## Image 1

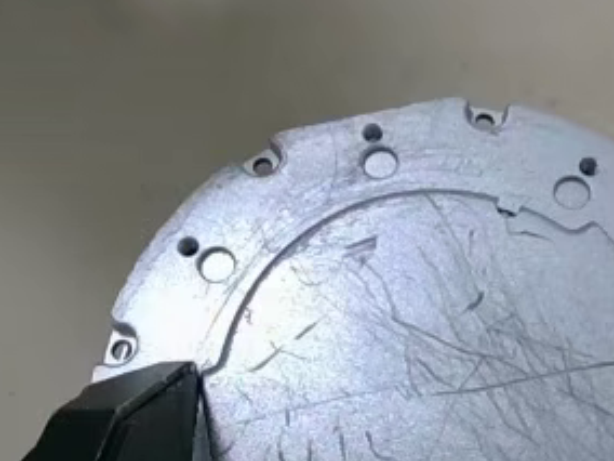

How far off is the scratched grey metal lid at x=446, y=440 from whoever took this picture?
3.7 inches
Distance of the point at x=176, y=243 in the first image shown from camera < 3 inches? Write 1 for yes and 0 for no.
0
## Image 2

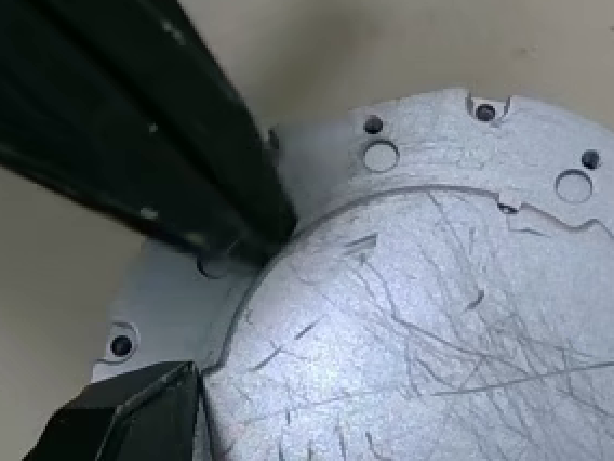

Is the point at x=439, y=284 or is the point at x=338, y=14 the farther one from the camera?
the point at x=338, y=14
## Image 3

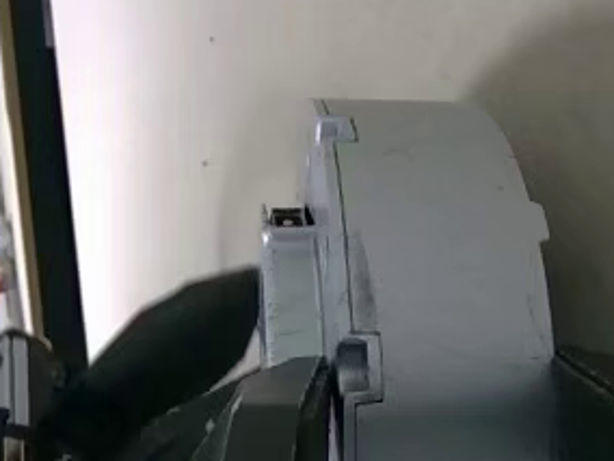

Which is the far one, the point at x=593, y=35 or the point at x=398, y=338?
the point at x=593, y=35
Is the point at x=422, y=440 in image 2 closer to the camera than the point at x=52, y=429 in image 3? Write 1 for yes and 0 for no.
1
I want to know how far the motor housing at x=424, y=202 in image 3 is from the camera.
4.0 inches
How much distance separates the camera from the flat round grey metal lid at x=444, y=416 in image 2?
3.8 inches
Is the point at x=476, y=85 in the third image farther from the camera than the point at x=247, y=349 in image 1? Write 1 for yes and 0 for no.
1
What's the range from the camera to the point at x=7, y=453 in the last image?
7.7 inches
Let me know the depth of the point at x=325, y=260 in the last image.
3.9 inches
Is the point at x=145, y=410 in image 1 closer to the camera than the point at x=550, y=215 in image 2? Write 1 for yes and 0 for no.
1
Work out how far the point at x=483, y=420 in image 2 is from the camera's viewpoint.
3.8 inches
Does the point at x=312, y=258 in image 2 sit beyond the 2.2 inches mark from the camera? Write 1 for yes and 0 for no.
1
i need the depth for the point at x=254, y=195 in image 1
4.2 inches
